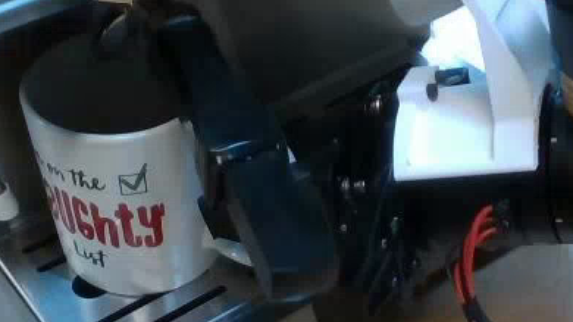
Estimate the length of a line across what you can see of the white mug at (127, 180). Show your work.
True size ≈ 11.5 cm
Endpoints: (85, 34), (159, 291)
Apparent size = √((159 - 85)² + (291 - 34)²) = 267 px
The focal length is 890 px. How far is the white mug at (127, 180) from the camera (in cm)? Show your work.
Distance from the camera = focal length · true size / apparent size = 890 · 11.5 / 267 = 38.3 cm
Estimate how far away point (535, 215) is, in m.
0.32
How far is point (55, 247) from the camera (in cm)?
42.9
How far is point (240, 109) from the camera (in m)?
0.27
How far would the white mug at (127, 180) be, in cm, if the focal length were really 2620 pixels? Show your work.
Distance from the camera = focal length · true size / apparent size = 2620 · 11.5 / 267 = 112.8 cm
